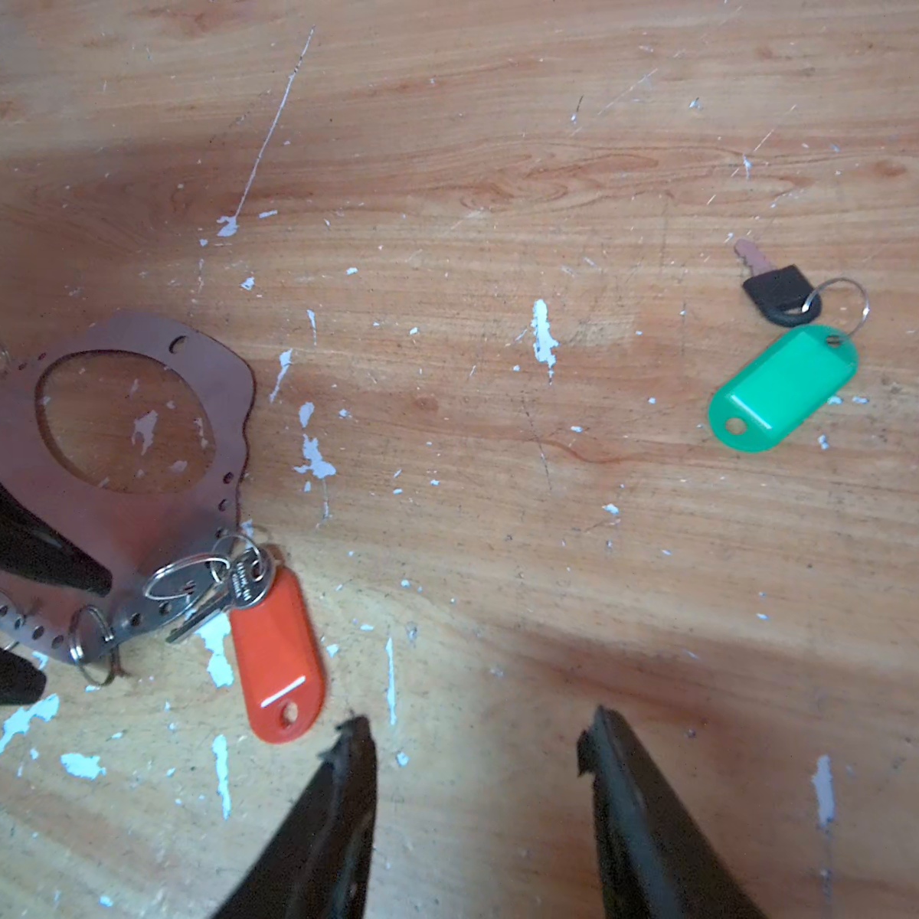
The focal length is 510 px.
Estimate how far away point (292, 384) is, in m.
0.20
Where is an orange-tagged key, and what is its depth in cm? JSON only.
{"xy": [280, 672], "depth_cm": 14.7}
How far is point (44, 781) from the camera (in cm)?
15.0
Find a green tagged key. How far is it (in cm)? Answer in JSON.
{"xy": [806, 365], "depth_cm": 15.4}
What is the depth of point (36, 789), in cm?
14.9
